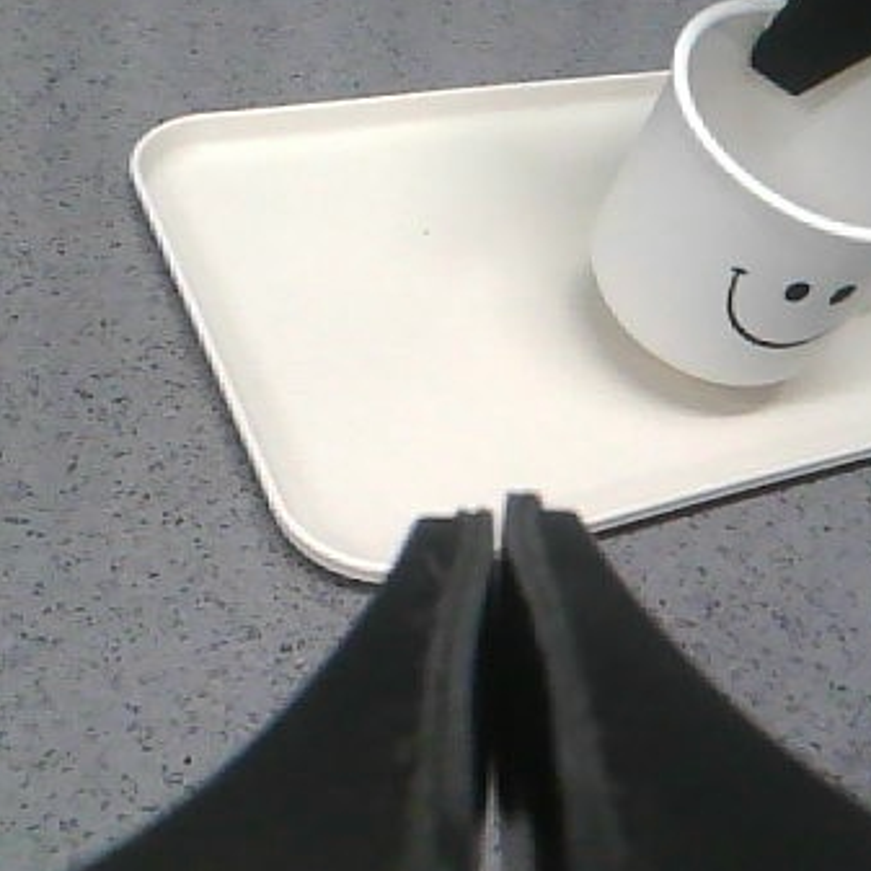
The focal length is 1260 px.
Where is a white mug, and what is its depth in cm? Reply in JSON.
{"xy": [761, 205], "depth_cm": 34.3}
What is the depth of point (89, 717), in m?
0.302
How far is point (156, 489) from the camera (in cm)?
35.5
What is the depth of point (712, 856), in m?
0.064
